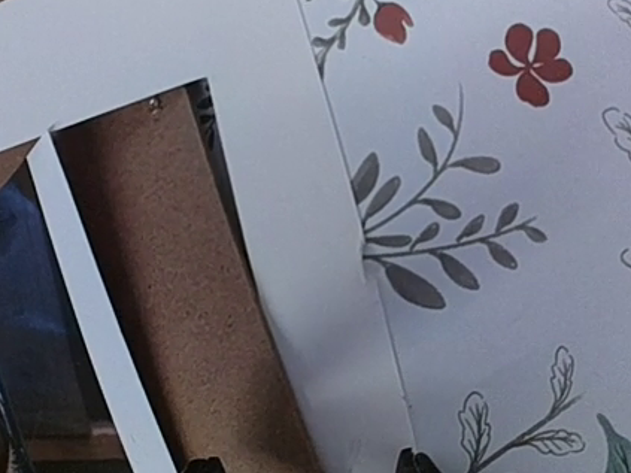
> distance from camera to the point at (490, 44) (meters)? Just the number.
0.095
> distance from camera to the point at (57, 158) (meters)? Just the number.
0.134
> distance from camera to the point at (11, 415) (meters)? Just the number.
0.142
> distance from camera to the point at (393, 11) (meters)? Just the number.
0.103
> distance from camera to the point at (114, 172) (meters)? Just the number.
0.125
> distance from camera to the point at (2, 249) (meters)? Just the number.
0.145
